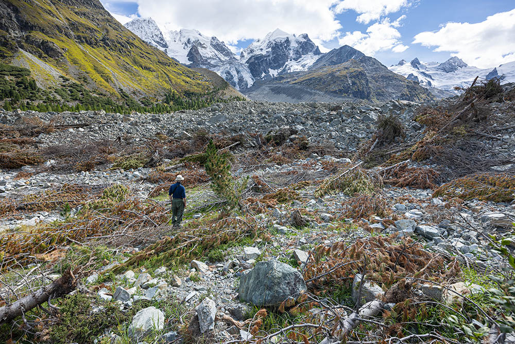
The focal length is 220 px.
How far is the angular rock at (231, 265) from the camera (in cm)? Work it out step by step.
Opposite edges: (222, 269), (239, 262)
Physical size ≈ 29.3 cm
Apparent size = √((239 - 222)² + (269 - 262)²) = 18 px
Depth = focal length · physical size / apparent size = 220 · 29.3 / 18 = 358.1 cm
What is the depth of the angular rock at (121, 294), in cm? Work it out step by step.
Opposite edges: (114, 291), (129, 299)
Physical size ≈ 22.1 cm
Apparent size = √((129 - 114)² + (299 - 291)²) = 17 px
Depth = focal length · physical size / apparent size = 220 · 22.1 / 17 = 286.0 cm
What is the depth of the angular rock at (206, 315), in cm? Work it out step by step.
Opposite edges: (204, 298), (210, 330)
Physical size ≈ 35.1 cm
Apparent size = √((210 - 204)² + (330 - 298)²) = 33 px
Depth = focal length · physical size / apparent size = 220 · 35.1 / 33 = 234.0 cm
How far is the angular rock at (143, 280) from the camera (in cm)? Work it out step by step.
Opposite edges: (133, 285), (150, 275)
Physical size ≈ 29.7 cm
Apparent size = √((150 - 133)² + (285 - 275)²) = 20 px
Depth = focal length · physical size / apparent size = 220 · 29.7 / 20 = 326.7 cm
